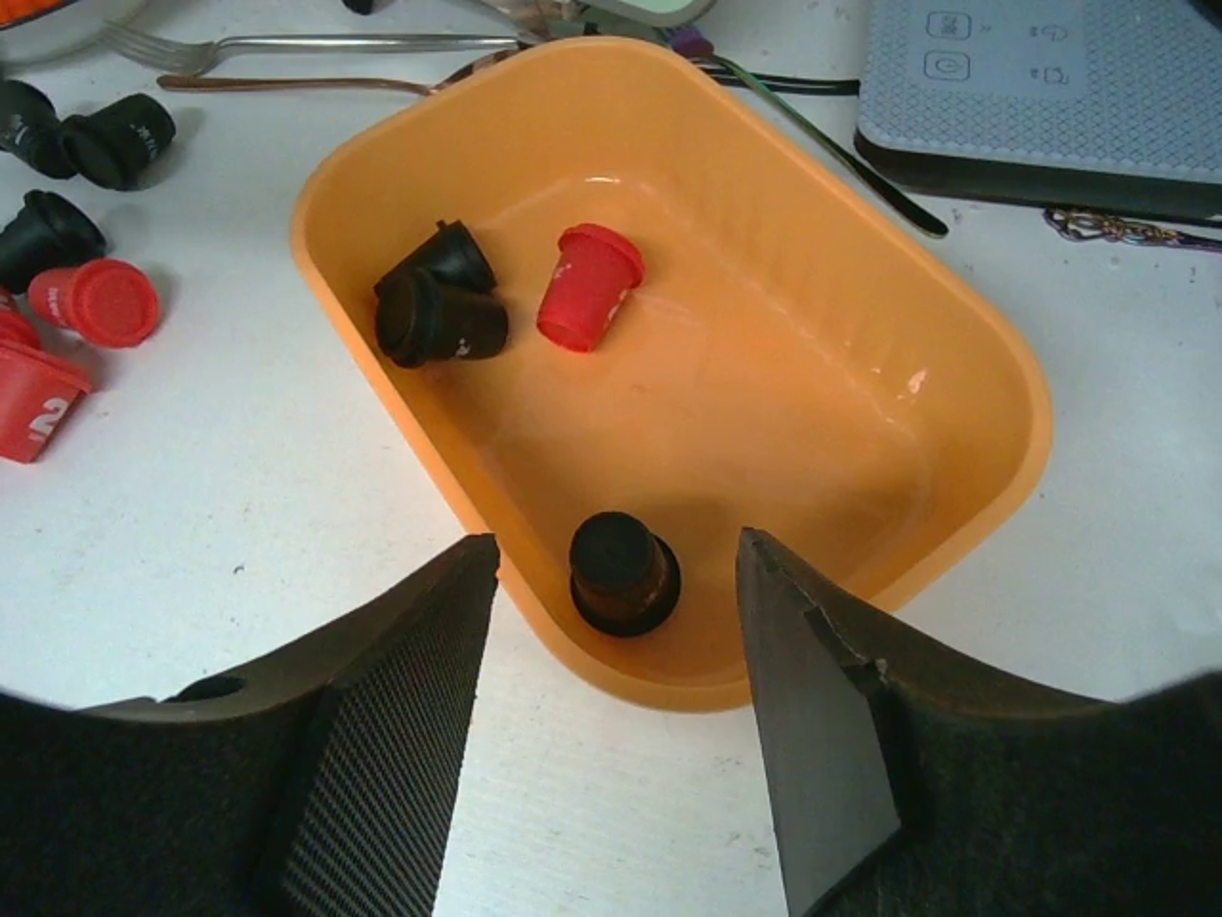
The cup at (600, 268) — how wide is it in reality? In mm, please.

roughly 29 millimeters

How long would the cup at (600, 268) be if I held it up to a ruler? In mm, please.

roughly 47 millimeters

